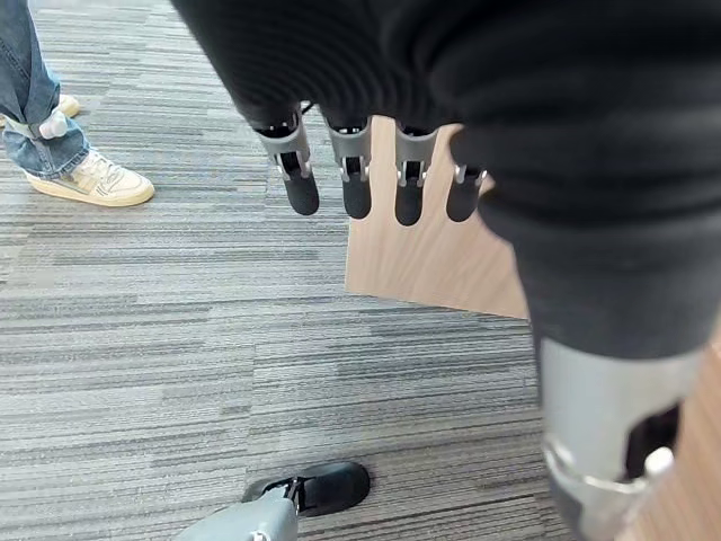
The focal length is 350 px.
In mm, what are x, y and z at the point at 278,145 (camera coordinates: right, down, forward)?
(-32, -52, 127)

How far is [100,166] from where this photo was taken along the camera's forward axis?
2.316ft

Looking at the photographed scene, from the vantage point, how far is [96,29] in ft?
3.608

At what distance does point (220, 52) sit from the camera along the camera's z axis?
0.071 metres

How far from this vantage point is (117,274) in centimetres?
63.4

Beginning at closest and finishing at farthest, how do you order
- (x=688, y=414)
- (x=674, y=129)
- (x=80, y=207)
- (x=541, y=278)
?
1. (x=674, y=129)
2. (x=541, y=278)
3. (x=688, y=414)
4. (x=80, y=207)

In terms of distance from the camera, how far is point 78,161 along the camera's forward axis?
689 mm

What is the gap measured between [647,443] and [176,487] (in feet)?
1.825

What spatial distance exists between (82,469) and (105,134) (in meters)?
0.749

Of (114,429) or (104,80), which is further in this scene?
(104,80)

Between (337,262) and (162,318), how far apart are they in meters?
0.317

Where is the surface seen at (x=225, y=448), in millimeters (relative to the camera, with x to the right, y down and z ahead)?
(-200, 222, 500)

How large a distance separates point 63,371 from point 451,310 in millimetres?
630

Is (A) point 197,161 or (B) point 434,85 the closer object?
(B) point 434,85

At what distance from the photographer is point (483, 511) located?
19.38 inches

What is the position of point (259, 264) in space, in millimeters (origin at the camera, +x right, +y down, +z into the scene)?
(-207, -51, 674)

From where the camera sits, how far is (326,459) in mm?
505

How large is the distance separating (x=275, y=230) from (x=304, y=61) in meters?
0.685

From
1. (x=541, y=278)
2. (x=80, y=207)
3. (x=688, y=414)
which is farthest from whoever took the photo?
(x=80, y=207)

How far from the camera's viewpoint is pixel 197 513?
1.506ft

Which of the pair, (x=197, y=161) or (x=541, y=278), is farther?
(x=197, y=161)

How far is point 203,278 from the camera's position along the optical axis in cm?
64.5

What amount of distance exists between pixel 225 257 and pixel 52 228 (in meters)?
0.335
